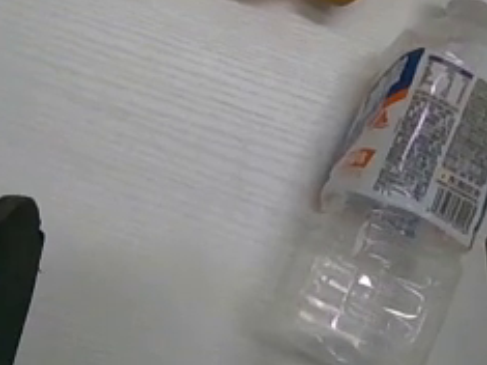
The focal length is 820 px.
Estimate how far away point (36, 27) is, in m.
0.37
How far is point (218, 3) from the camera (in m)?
0.40
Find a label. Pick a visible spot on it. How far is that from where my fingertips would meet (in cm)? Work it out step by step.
Where the fingertips would meet: at (259, 217), depth ≈ 14.9 cm
Label: at (425, 148), depth ≈ 34.3 cm
Forward = object depth − fingertip depth = 34.3 − 14.9 = 19.4 cm
Right of the fingertips ≈ 6.3 cm
Down from the fingertips ≈ -0.7 cm
Straight-line distance = √(forward² + right² + down²) = √(19.4² + 6.3² + (-0.7)²) = 20.4 cm
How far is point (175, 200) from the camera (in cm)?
37.6
